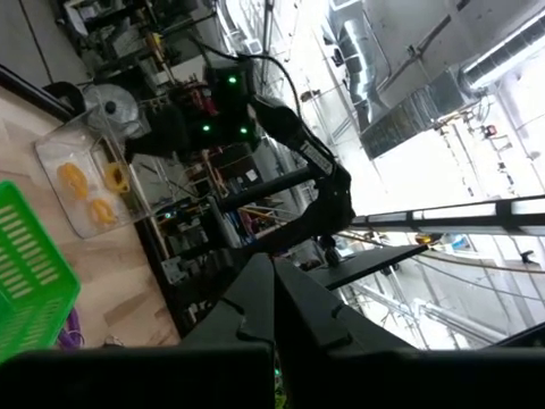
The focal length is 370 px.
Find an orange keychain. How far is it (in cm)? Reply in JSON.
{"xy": [73, 177], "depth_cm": 55.2}
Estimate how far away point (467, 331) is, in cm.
342.6
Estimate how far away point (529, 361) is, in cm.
3.6
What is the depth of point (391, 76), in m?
3.359
